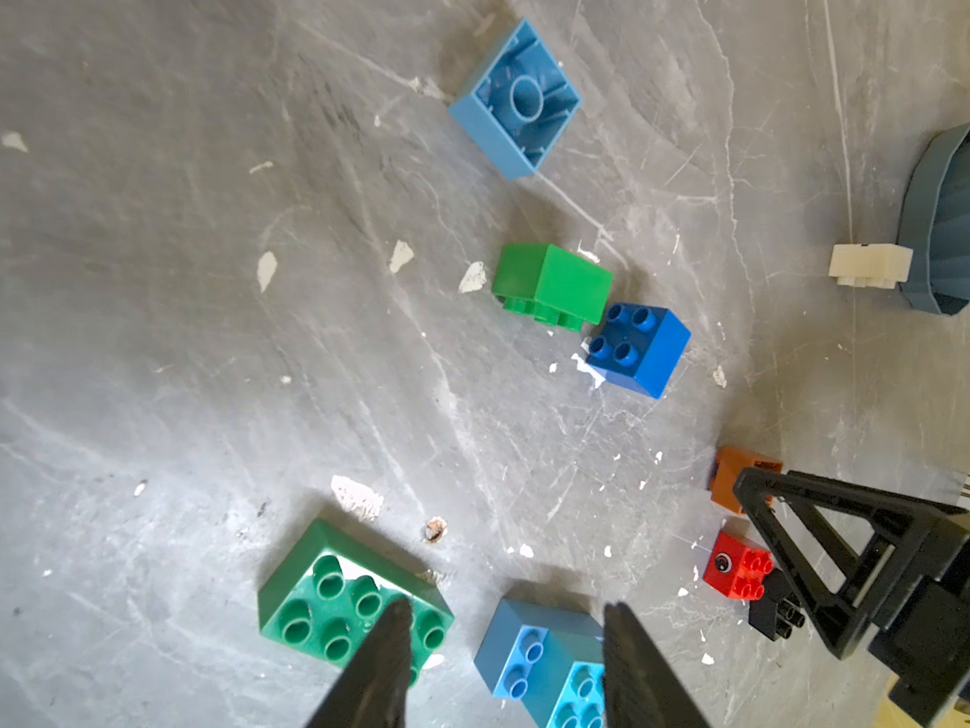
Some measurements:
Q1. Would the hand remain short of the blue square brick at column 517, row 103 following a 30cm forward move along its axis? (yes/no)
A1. No.

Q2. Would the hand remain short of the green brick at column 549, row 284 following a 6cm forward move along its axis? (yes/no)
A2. Yes.

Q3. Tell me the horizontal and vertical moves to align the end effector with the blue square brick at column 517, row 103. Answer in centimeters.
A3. 0.6cm to the right, 9.3cm up.

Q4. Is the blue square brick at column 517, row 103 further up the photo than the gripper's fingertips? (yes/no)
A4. Yes.

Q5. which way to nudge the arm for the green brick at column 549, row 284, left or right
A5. Right.

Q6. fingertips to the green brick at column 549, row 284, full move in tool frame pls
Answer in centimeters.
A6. 1.7cm to the right, 4.0cm up, 9.3cm forward.

